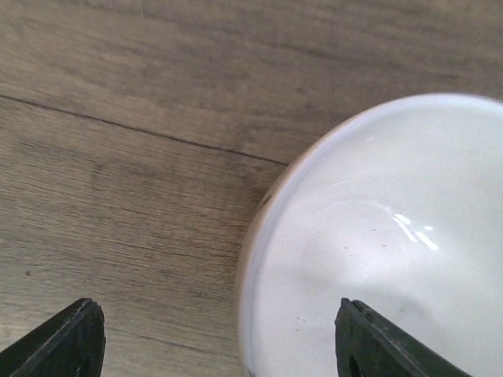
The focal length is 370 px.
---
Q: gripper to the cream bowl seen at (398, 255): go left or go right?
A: right
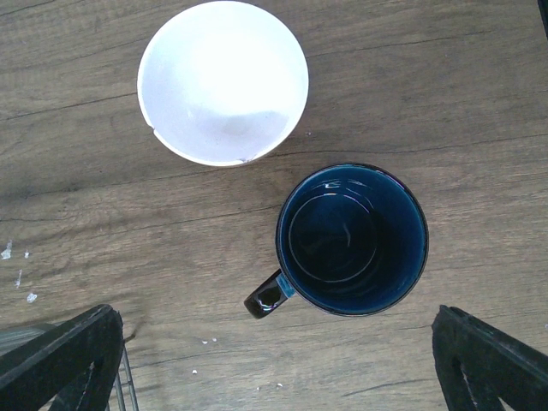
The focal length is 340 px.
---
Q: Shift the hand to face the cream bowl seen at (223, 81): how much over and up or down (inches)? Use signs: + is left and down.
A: (1.8, -1.9)
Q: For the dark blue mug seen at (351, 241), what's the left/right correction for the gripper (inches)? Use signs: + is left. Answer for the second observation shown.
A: -2.4
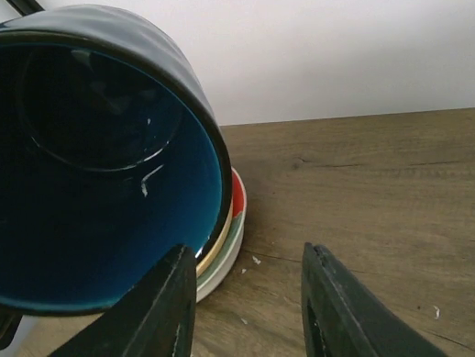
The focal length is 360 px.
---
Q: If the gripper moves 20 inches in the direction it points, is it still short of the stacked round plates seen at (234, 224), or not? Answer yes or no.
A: No
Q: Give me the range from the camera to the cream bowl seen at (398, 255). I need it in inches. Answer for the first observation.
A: 6.1
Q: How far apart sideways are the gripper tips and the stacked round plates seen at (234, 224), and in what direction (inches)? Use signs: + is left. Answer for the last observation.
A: 0.6
